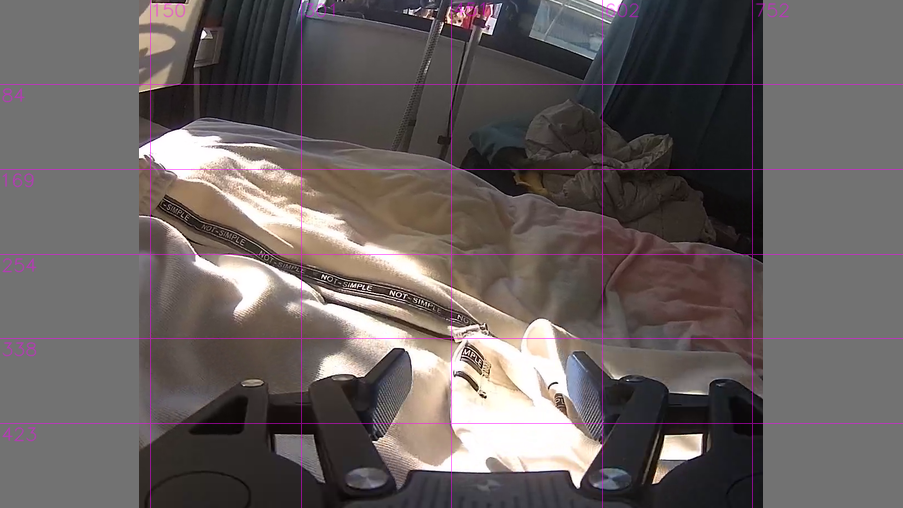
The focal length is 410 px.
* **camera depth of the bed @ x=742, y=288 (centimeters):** 58
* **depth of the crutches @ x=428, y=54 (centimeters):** 120
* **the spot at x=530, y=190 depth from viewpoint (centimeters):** 127
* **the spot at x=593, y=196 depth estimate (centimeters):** 116
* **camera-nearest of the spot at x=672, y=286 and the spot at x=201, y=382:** spot at x=201, y=382
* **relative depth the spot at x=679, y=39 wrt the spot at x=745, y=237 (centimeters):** 27
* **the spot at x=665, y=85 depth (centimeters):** 144
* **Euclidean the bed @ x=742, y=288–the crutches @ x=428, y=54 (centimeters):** 109
